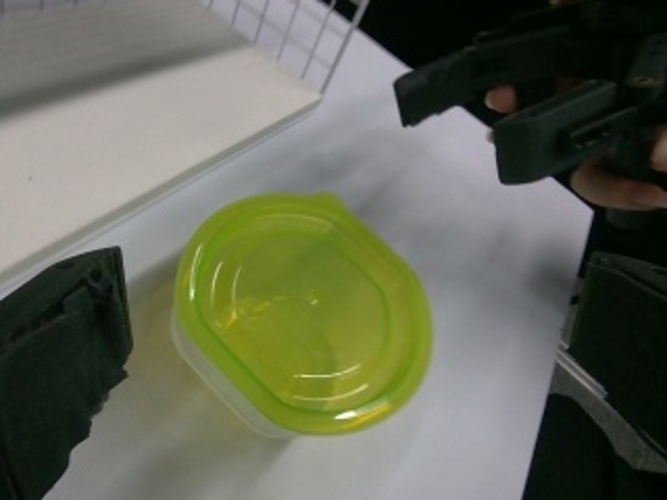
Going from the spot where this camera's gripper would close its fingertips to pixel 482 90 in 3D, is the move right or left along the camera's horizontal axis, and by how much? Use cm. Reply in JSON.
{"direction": "right", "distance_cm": 6.9}

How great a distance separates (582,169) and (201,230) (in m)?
0.198

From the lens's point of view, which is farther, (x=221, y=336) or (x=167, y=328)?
(x=167, y=328)

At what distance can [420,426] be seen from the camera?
0.774 ft

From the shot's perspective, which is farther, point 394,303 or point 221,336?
point 394,303

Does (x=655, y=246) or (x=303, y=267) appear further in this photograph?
(x=655, y=246)

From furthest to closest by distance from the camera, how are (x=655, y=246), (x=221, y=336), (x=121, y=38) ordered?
(x=121, y=38), (x=655, y=246), (x=221, y=336)

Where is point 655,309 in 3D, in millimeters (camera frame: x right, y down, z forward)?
(46, 9, 67)

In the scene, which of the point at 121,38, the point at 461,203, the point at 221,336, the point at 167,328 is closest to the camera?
the point at 221,336

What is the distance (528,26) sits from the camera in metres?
0.220

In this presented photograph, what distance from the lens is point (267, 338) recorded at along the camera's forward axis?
6.45 inches

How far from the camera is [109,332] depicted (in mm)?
76

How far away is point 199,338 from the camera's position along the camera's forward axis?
14.5 centimetres

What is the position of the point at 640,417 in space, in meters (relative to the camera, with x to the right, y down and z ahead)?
(0.045, 0.025, 0.069)

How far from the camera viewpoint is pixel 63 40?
275 millimetres

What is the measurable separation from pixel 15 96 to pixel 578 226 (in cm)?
45.8

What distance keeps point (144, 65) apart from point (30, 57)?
66mm

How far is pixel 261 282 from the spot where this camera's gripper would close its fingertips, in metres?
0.073

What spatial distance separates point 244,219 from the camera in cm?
18.5

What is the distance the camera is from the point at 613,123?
0.169 metres

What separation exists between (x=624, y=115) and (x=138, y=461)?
0.225 meters

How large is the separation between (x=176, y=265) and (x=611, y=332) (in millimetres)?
202

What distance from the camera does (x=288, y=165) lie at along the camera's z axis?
317mm

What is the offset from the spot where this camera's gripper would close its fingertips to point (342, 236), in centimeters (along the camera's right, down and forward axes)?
(0.1, -1.4, 9.4)

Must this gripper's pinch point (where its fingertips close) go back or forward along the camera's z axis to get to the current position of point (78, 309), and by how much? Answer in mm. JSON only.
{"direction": "back", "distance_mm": 46}

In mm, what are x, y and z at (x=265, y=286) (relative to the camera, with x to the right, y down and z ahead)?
(-27, 14, 178)

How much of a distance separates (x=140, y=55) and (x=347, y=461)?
28.1 cm
